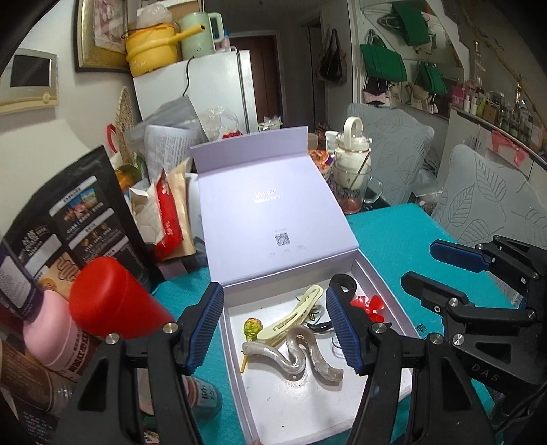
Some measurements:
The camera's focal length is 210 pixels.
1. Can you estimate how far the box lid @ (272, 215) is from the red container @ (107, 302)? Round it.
about 10 in
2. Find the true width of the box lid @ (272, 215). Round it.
about 9 in
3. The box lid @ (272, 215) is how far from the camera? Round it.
about 13 in
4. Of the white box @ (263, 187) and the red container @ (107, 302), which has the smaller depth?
the red container
